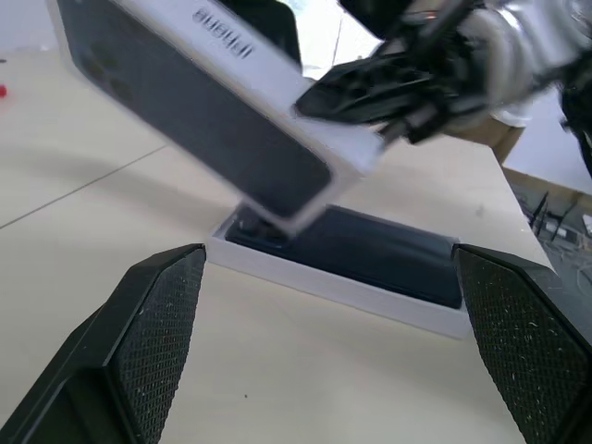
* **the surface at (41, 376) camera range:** 2.1 inches
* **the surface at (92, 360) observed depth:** 2.2 inches
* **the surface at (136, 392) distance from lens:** 2.4 inches
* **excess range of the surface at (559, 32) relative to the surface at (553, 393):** 6.4 inches
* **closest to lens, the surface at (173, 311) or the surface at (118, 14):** the surface at (173, 311)
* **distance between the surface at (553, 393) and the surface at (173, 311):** 2.9 inches
